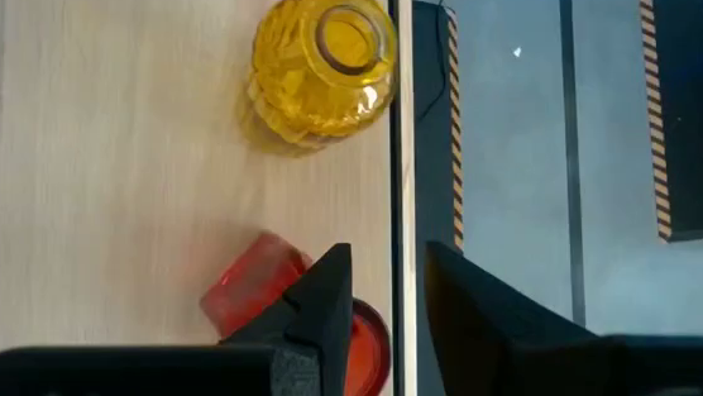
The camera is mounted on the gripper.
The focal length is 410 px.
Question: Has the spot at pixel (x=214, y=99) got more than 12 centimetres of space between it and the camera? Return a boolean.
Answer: true

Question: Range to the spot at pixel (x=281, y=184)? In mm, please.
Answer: 227 millimetres

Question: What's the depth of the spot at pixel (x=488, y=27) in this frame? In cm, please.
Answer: 153.1 centimetres

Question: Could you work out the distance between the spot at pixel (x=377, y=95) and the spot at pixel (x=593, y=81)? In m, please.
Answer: 1.942 metres

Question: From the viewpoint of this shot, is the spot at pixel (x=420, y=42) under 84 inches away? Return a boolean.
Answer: true

